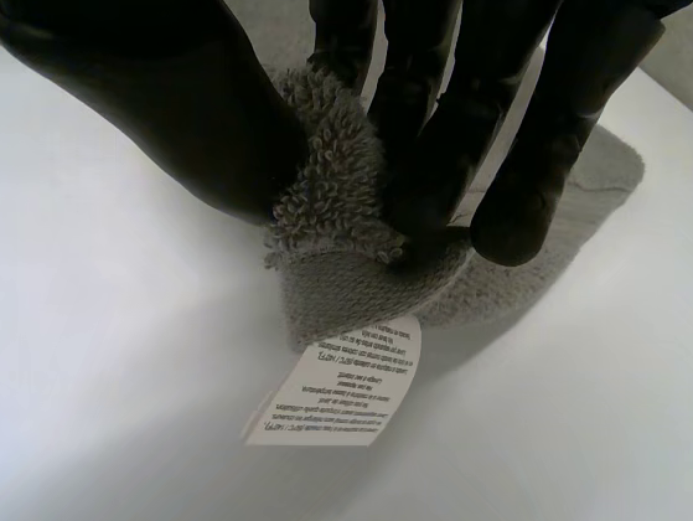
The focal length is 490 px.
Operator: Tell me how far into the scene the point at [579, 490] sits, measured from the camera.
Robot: 7.7 inches
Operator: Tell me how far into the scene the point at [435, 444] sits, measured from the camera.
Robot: 7.3 inches
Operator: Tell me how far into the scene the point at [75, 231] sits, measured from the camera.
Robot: 7.6 inches
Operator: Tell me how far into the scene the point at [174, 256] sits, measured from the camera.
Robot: 7.8 inches
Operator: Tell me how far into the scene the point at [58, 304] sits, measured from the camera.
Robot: 6.8 inches
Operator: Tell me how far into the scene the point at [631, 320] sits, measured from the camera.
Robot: 10.7 inches
